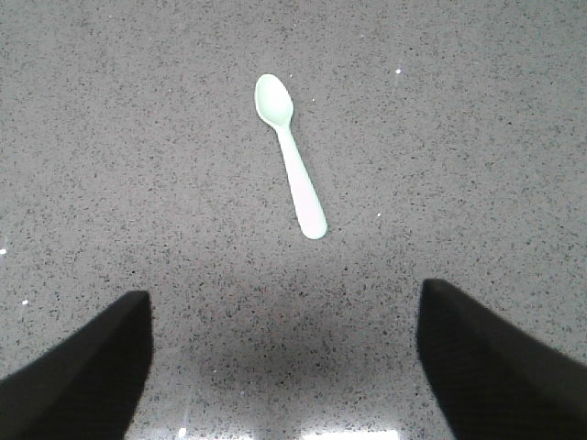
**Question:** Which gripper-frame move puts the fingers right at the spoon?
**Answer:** left by 4 mm / up by 2 mm / forward by 306 mm

